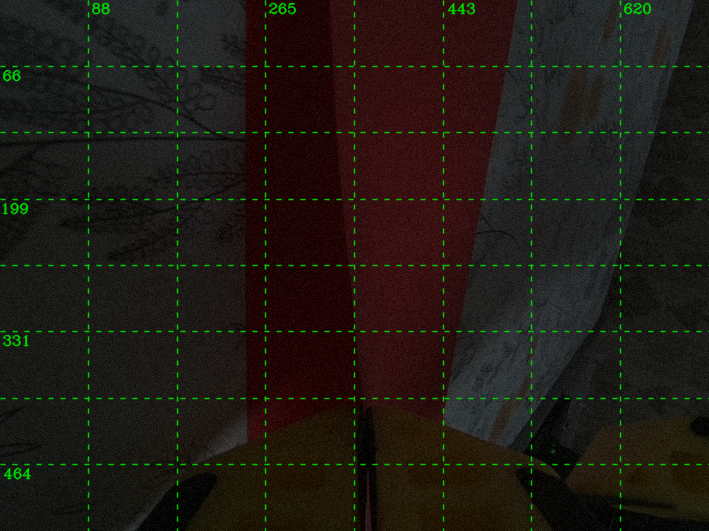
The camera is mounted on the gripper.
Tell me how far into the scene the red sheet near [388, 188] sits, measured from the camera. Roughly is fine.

approximately 10cm

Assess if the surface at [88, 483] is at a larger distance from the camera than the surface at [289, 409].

nope

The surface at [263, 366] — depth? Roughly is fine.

approximately 9cm

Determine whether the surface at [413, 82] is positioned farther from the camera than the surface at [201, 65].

yep

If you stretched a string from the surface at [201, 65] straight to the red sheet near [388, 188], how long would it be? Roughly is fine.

approximately 5cm

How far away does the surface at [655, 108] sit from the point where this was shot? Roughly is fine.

approximately 43cm

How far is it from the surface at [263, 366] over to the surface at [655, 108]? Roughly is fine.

approximately 50cm

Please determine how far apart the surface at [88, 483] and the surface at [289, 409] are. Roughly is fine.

approximately 4cm

